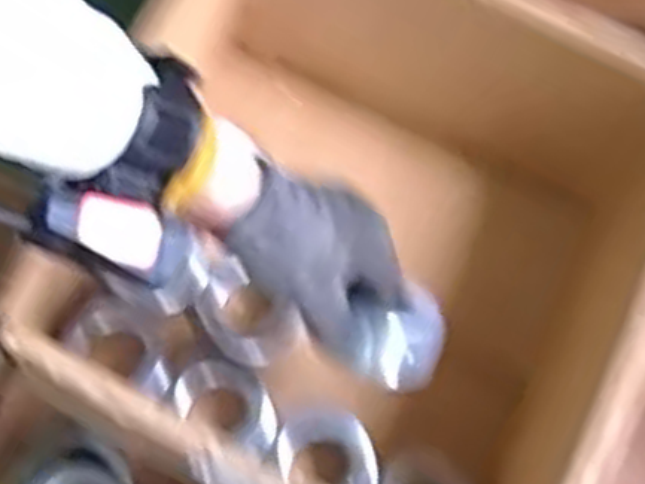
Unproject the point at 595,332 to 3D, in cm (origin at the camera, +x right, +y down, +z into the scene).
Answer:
(17.8, 6.1, 75.3)

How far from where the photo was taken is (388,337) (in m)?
0.60

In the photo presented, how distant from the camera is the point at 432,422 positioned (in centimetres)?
81.1

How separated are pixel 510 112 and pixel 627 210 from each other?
3.77 inches

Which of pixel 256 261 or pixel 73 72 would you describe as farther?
pixel 256 261

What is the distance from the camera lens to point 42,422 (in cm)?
68.9

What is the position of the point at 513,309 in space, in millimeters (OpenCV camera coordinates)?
(131, 47, 788)

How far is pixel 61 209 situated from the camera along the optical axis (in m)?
0.46

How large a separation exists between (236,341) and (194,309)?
0.04m

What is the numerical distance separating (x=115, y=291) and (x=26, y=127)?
25.2 cm

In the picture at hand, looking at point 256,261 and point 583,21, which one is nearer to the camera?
point 256,261

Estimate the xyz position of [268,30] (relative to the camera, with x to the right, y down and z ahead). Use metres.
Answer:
(-0.038, -0.147, 0.776)

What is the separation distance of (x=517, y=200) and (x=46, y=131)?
410 mm

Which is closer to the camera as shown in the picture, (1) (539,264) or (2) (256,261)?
(2) (256,261)

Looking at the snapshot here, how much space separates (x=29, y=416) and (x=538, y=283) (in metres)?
0.36

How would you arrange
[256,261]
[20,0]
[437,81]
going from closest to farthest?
[20,0] < [256,261] < [437,81]

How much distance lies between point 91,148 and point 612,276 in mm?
400

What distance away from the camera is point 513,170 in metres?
0.78

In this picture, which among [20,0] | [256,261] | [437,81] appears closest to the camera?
[20,0]

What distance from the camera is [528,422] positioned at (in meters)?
0.78

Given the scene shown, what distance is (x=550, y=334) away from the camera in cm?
77.1

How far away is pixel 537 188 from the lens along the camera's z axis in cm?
78.1

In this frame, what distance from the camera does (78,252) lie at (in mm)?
462
